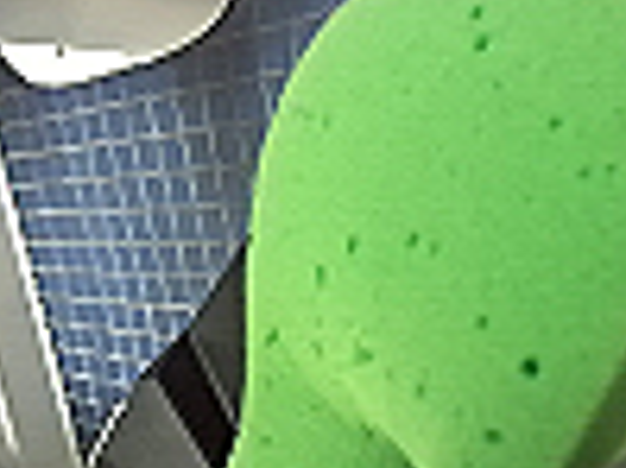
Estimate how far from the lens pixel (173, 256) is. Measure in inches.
33.4

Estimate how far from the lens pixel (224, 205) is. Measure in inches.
29.9

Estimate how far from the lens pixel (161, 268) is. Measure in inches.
34.5

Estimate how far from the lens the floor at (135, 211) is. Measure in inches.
34.5

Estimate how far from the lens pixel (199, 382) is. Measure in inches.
19.2

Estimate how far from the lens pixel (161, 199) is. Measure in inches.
32.8

